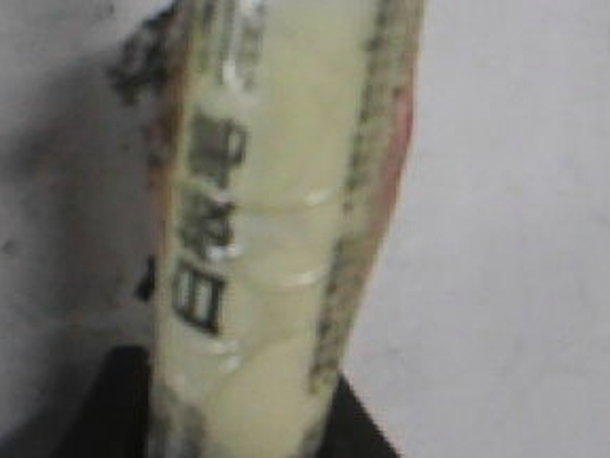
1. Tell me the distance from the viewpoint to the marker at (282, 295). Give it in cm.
8.4 cm
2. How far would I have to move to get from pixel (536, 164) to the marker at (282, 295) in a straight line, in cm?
7.0 cm
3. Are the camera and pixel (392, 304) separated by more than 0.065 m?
Yes
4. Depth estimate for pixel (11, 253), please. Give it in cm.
10.6 cm
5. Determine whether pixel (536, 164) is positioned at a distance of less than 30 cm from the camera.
Yes
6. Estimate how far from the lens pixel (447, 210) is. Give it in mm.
137 mm
